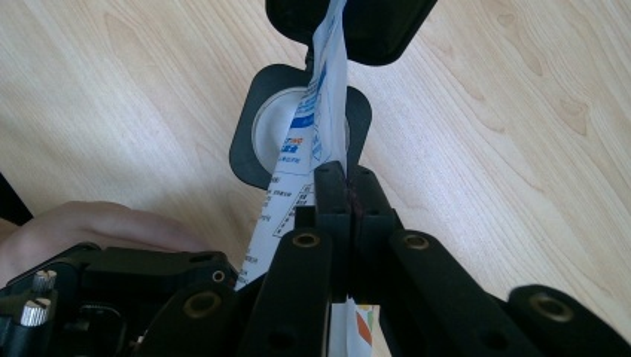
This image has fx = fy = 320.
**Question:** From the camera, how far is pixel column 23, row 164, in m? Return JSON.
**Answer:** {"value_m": 0.254}

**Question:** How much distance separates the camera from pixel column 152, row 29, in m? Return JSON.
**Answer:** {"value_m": 0.260}

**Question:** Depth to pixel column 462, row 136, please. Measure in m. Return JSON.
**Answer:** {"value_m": 0.277}

